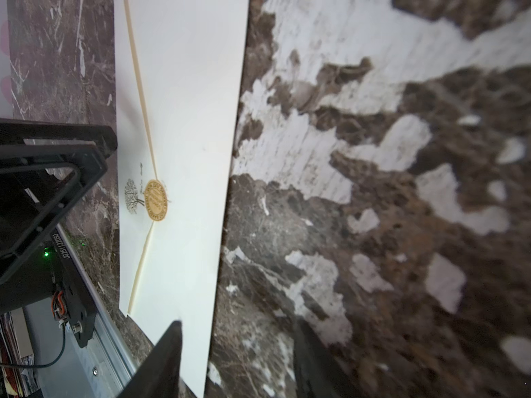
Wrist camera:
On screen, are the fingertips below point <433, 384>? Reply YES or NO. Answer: NO.
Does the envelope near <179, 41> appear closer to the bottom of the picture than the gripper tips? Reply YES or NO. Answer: NO.
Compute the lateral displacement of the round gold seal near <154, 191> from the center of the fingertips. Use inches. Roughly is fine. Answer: Roughly 2 inches left.
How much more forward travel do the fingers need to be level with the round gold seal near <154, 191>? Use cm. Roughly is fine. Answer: 8 centimeters along the approach axis.
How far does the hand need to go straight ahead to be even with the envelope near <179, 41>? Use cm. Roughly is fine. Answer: 8 centimeters or so.
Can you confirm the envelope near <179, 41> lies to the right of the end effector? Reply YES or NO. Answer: NO
